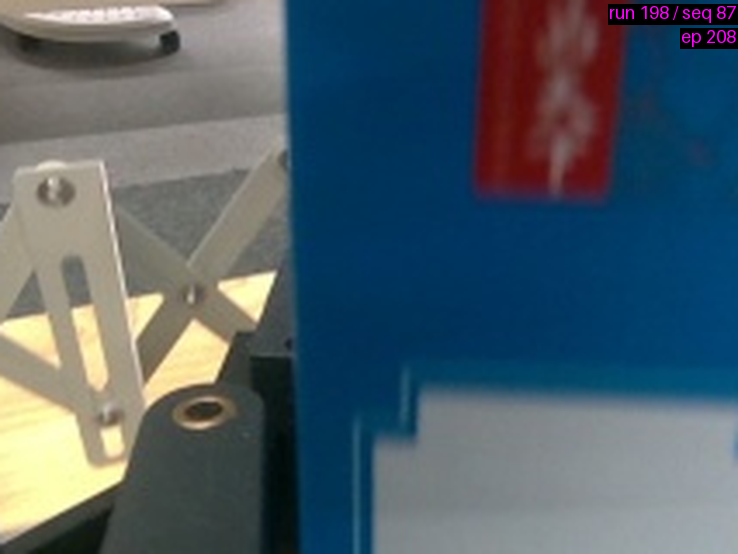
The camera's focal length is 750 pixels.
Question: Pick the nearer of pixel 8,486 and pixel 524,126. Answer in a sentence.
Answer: Comparing pixel 8,486 and pixel 524,126, the smaller distance from the camera belongs to pixel 524,126.

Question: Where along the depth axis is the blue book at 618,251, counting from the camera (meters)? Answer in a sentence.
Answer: The camera's distance to the blue book at 618,251 comes out to 0.050m.

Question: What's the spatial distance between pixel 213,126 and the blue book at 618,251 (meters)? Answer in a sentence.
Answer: The segment joining pixel 213,126 and the blue book at 618,251 has a length of 1.694m.

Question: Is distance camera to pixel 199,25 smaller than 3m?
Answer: Yep

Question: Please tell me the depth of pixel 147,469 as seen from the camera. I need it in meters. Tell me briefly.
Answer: Along the camera's viewing axis, pixel 147,469 is 0.072m out.

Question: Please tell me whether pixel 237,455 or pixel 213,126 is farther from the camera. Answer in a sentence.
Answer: When pixel 237,455 and pixel 213,126 are compared by camera distance, the farther is pixel 213,126.

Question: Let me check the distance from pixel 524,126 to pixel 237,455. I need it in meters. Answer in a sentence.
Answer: The direct distance between pixel 524,126 and pixel 237,455 works out to 0.045m.

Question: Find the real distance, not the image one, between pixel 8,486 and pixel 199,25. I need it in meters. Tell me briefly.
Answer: As the crow flies, pixel 8,486 to pixel 199,25 is 1.914m.

